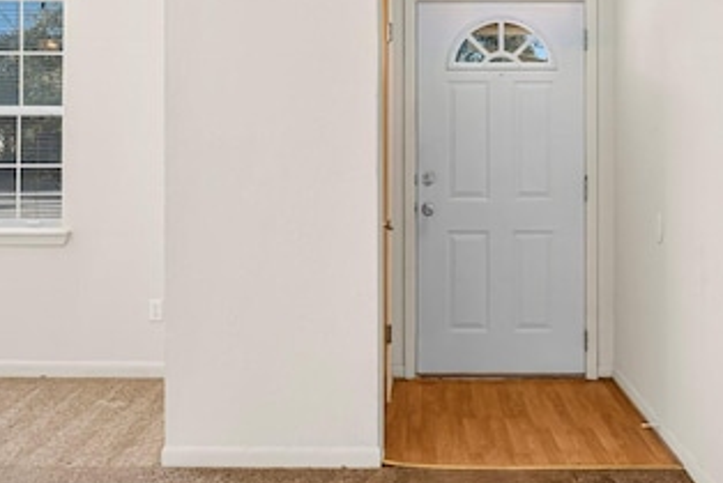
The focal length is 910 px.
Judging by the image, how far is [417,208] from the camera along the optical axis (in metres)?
5.12

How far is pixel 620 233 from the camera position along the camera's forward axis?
4937mm

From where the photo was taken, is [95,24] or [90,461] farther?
[95,24]

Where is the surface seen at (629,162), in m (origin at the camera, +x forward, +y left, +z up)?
(4.67, -1.41, 0.42)

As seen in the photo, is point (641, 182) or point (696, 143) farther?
point (641, 182)

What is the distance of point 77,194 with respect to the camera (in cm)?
525

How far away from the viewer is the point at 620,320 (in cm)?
497

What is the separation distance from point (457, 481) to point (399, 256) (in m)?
1.71

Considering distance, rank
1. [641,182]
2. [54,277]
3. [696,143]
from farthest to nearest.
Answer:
[54,277] → [641,182] → [696,143]

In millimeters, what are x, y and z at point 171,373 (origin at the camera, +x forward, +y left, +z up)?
(3799, 758, -523)

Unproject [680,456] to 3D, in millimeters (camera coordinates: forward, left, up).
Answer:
(3760, -1315, -879)

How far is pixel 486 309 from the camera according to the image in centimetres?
517

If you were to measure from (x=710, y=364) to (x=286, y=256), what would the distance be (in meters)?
1.69

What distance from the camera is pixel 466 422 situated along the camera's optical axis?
4382 mm

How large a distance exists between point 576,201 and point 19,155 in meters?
3.19

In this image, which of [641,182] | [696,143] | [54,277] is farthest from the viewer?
[54,277]

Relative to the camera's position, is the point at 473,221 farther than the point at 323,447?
Yes

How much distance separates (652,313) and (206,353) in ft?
6.70

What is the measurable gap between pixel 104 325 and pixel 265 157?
82.2 inches

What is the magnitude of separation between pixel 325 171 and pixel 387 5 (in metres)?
1.11

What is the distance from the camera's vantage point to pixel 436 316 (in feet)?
17.0

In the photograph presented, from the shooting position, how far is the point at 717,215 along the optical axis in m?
3.23

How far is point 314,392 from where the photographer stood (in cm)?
377
